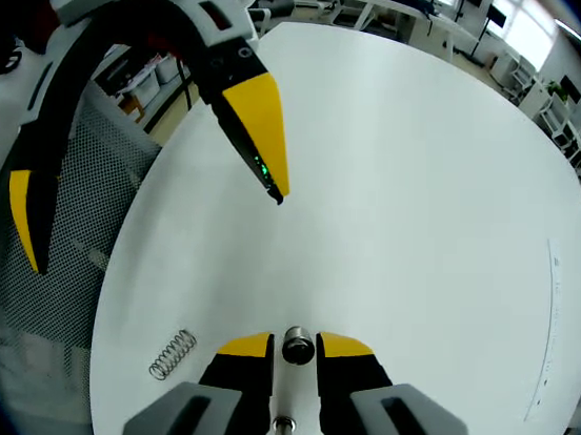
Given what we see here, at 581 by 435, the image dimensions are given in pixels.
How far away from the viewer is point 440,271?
0.531ft

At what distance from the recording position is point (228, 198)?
0.193 meters

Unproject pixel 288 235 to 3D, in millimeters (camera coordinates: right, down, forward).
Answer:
(-1, 15, 178)

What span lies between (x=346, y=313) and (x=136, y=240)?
0.661ft

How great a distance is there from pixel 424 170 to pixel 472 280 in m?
0.126

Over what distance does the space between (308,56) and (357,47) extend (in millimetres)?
122

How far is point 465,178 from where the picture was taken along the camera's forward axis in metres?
0.204

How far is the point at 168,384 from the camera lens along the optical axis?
125mm

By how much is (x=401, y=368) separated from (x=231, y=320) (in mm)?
142

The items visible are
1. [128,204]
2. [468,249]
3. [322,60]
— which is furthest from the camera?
[322,60]

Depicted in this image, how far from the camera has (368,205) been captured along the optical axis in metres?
0.189

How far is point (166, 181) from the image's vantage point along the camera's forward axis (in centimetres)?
20.4

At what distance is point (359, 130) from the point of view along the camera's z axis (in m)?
0.227

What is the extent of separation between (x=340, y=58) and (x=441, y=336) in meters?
0.419

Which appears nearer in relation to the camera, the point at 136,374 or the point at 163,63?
the point at 136,374

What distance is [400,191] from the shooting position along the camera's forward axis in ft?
0.638

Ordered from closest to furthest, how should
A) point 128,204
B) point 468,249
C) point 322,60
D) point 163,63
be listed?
point 468,249 < point 128,204 < point 322,60 < point 163,63

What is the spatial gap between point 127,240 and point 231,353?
6.89 inches

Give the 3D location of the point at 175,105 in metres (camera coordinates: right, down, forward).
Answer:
(-0.908, -0.898, 1.425)

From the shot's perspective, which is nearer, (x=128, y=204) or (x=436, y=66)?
(x=128, y=204)

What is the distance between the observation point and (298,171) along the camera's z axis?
20.3cm

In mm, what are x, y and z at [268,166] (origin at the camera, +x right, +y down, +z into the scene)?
(-8, -19, 80)
